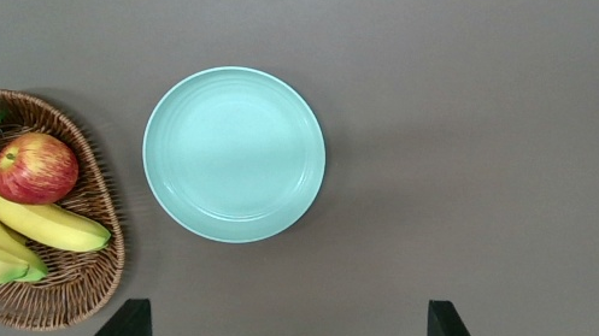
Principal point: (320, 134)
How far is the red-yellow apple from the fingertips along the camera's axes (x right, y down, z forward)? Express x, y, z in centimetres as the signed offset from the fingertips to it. (-26.9, -2.6, 28.8)
